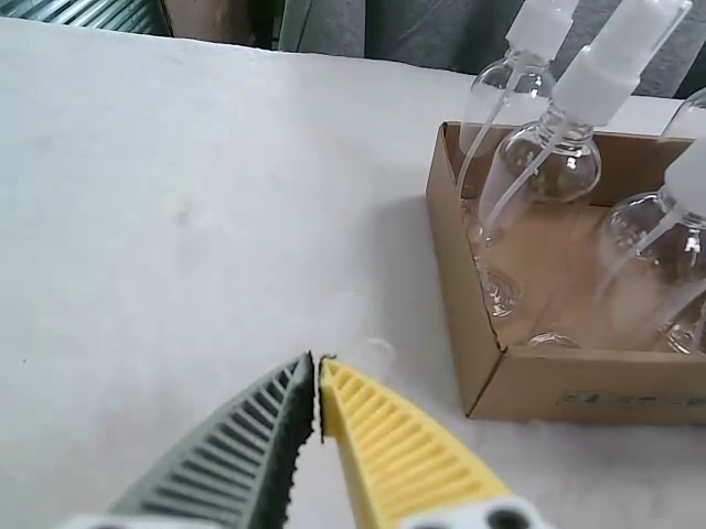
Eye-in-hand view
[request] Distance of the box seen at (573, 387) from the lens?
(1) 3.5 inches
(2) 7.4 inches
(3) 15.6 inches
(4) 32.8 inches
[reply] 2
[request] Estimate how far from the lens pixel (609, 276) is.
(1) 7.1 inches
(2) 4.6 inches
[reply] 1
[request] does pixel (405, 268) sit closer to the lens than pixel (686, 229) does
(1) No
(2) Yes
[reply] 1
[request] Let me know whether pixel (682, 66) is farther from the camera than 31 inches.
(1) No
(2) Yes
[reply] 1
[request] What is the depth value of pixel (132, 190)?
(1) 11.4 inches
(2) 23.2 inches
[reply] 1
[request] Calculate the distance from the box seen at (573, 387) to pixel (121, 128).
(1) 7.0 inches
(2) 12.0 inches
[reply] 2
